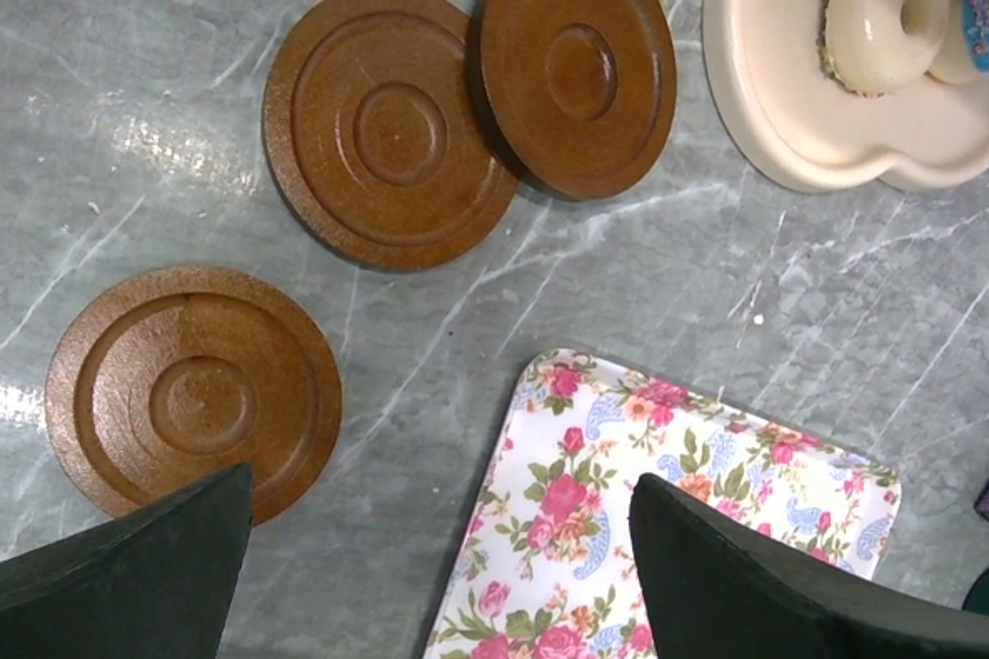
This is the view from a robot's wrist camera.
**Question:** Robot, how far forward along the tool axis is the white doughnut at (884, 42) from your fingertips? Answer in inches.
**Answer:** The white doughnut at (884, 42) is 10.6 inches ahead.

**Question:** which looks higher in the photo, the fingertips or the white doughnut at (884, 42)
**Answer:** The white doughnut at (884, 42) is higher in the photo.

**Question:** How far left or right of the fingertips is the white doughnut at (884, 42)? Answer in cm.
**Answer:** Approximately 21.4 centimeters right.

